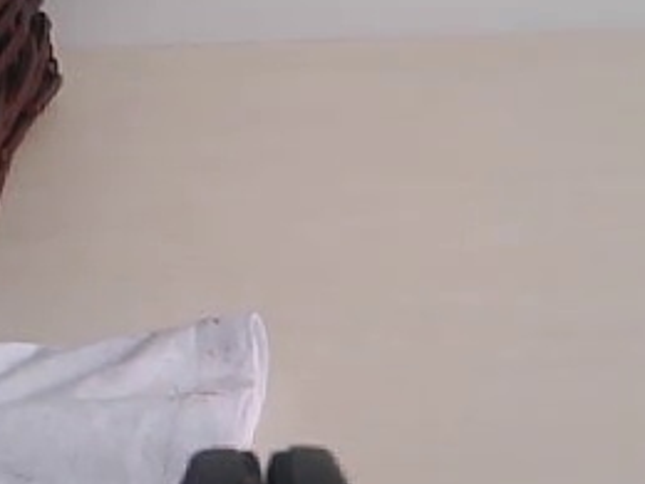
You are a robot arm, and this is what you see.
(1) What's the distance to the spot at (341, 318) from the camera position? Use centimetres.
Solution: 44.7 centimetres
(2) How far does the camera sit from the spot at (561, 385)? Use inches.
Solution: 16.3 inches
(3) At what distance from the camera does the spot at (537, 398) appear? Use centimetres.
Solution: 40.9 centimetres
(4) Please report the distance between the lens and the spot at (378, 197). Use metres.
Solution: 0.521 metres
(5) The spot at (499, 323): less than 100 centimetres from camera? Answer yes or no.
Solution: yes
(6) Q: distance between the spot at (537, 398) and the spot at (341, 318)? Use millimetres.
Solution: 78 millimetres
